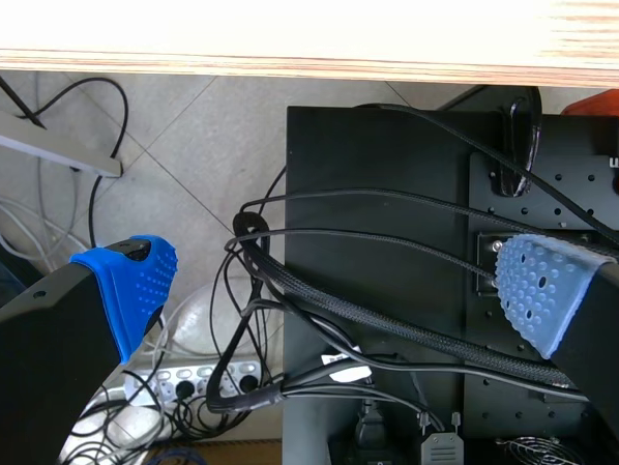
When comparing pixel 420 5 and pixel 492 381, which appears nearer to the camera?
pixel 420 5

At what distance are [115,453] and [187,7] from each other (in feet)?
3.326

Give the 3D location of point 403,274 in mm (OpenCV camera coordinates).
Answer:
(84, 38, 366)

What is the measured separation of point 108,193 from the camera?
33.66 inches

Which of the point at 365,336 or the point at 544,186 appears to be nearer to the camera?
the point at 544,186

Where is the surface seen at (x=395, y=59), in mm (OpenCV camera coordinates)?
(26, -52, 123)

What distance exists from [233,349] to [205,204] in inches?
13.41

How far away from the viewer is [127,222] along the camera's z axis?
860mm

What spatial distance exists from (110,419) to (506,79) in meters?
0.995

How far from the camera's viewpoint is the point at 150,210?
862 mm

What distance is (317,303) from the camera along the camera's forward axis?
339 millimetres

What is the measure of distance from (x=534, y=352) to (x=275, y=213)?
596 mm

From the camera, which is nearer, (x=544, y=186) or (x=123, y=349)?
(x=123, y=349)

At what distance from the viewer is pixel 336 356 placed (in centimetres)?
35.0

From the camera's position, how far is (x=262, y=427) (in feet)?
2.971

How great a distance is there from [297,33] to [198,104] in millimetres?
802

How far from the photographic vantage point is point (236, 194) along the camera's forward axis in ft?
2.855

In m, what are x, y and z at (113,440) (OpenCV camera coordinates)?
(-0.431, 0.458, 0.878)

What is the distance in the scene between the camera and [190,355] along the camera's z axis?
88.1cm

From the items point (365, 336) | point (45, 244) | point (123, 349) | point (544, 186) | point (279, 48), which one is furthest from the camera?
point (45, 244)

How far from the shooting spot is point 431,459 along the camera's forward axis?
0.998 feet

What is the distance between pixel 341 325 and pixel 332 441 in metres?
0.108

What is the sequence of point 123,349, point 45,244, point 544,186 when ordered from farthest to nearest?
point 45,244, point 544,186, point 123,349
